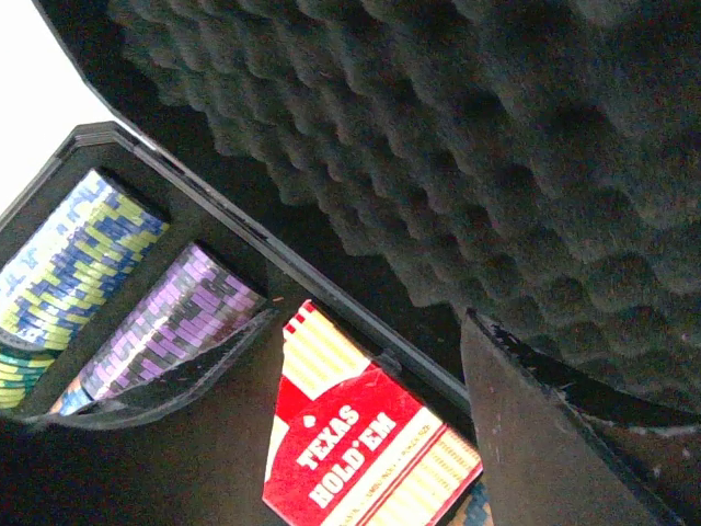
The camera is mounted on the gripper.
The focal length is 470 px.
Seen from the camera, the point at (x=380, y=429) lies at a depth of 17.3 cm.
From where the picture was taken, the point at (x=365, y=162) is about 14.6 cm away.
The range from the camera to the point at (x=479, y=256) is 14.4 cm.
